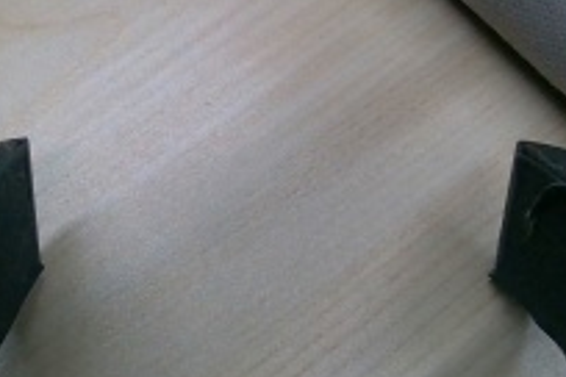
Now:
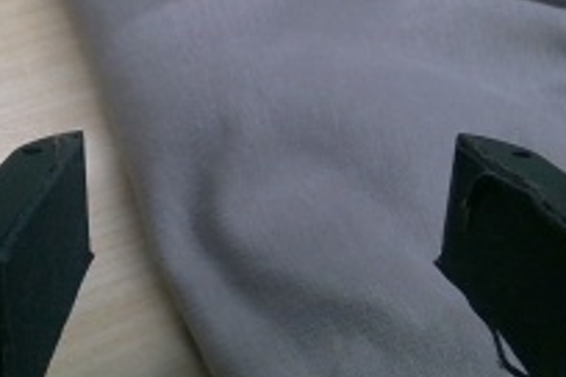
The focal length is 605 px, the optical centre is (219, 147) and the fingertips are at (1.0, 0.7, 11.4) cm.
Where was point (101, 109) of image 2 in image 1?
[483, 47]
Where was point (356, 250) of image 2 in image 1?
out of view
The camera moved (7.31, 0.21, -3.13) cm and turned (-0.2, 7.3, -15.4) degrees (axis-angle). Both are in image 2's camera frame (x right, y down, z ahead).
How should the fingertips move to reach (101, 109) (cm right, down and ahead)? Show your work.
Same point in image 1: (483, 47)
Lens distortion: small
Without the rotation = (483, 47) rotated by (0.2, -7.3, 15.4) degrees = (413, 110)
Shift in x = 413 - 101 = 312 px
Pixels from centre = 413 - 219 = 194 px
Depth = (focal length * move right - pixels from centre * move ahead) / shift = (605 * 7.31 - 194 * (-3.13)) / 312 = (4422.55 - (-607.22)) / 312 = 5029.77 / 312 = 16.1 cm
Right of the camera = (x - centre x) * depth / focal length = (101 - 219) * 16.1 / 605 = -3.1 cm
Down from the camera = (y - centre y) * depth / focal length = (109 - 147) * 16.1 / 605 = -1.0 cm
From the fingertips = (right, down, depth) - fingertips = (-3.1, -1.0, 16.1) - (1.0, 0.7, 11.4) = (-4.1, -1.7, 4.7) cm
Between the fingers? no
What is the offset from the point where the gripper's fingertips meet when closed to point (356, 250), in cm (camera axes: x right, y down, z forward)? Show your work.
Same point in image 1: out of view, so can't triangulate
Depth ≈ 14.4 cm
Right of the camera = (x - centre x) * depth / focal length = (356 - 219) * 14.4 / 605 = 3.3 cm
Down from the camera = (y - centre y) * depth / focal length = (250 - 147) * 14.4 / 605 = 2.5 cm
From the fingertips = (right, down, depth) - fingertips = (3.3, 2.5, 14.4) - (1.0, 0.7, 11.4) = (2.3, 1.8, 3.0) cm
Between the fingers? no
